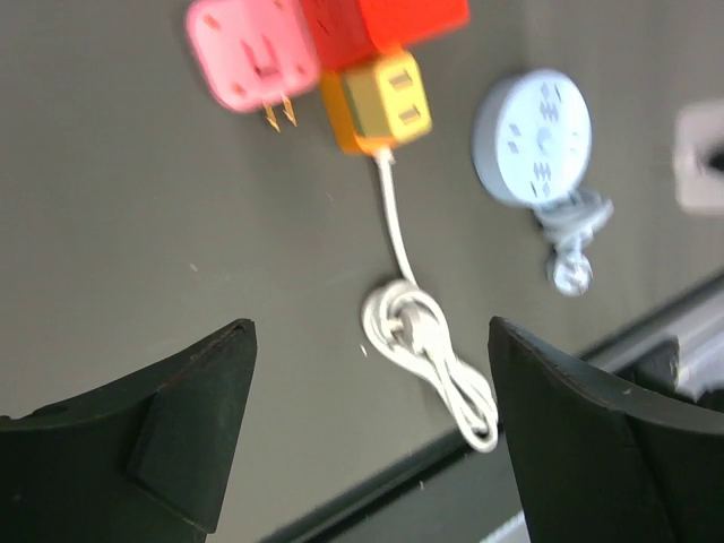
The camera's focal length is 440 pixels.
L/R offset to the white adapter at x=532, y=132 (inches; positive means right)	5
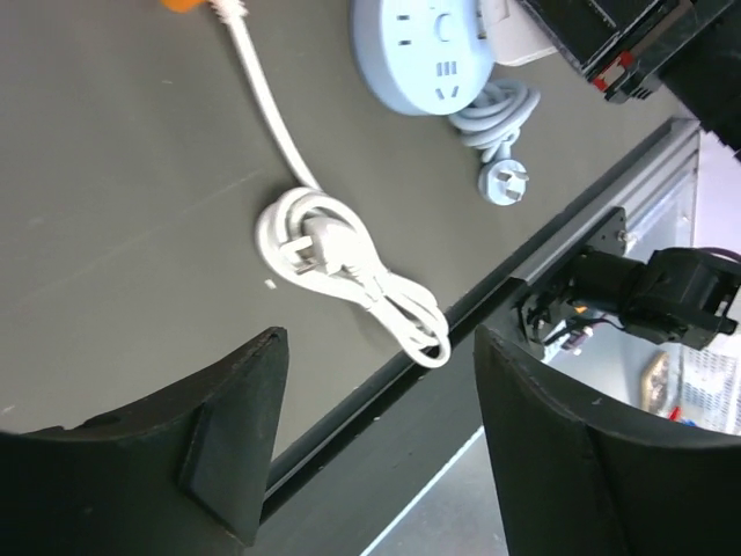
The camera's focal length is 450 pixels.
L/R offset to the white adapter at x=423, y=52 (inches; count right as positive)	1
